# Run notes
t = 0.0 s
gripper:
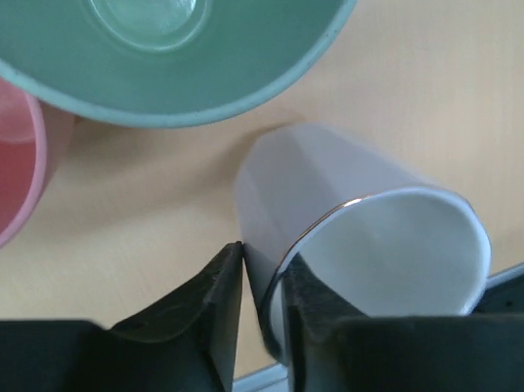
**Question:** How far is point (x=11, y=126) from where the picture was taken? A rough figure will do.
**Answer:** Its depth is about 18 cm.

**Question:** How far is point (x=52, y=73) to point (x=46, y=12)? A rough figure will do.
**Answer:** About 5 cm, straight-line.

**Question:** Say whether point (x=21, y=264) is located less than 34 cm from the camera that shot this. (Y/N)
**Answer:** Y.

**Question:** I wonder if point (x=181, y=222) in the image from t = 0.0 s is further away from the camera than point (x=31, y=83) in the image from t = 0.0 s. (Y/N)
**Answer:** Y.

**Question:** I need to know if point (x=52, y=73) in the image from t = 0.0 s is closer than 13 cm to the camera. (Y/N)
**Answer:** Y.

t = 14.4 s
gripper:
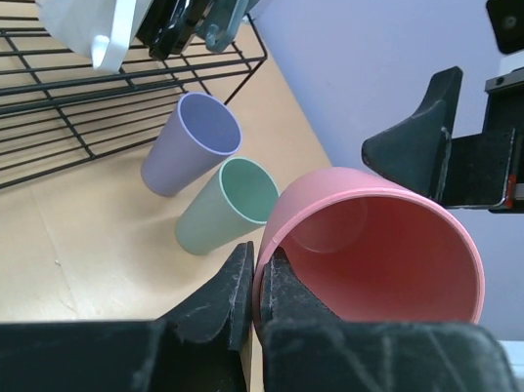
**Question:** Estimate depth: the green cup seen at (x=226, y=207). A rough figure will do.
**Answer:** Around 41 cm.

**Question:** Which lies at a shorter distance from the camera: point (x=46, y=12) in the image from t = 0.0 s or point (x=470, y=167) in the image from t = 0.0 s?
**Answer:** Point (x=46, y=12) in the image from t = 0.0 s is nearer.

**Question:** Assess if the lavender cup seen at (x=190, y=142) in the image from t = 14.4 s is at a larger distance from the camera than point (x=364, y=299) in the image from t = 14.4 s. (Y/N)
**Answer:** Y.

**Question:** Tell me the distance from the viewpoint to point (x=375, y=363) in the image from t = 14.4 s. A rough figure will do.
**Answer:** 3 cm.

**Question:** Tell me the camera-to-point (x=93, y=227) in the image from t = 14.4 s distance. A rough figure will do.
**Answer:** The camera is 43 cm from point (x=93, y=227) in the image from t = 14.4 s.

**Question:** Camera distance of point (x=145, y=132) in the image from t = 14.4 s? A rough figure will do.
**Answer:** Looks like 55 cm.

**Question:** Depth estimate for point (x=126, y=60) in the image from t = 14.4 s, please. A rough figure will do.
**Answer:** I'd estimate 59 cm.

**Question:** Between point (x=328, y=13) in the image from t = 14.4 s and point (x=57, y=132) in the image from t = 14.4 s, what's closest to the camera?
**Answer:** Point (x=57, y=132) in the image from t = 14.4 s is the nearer one.

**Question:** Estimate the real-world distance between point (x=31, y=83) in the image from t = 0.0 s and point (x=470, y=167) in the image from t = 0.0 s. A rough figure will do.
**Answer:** Looks like 26 cm.

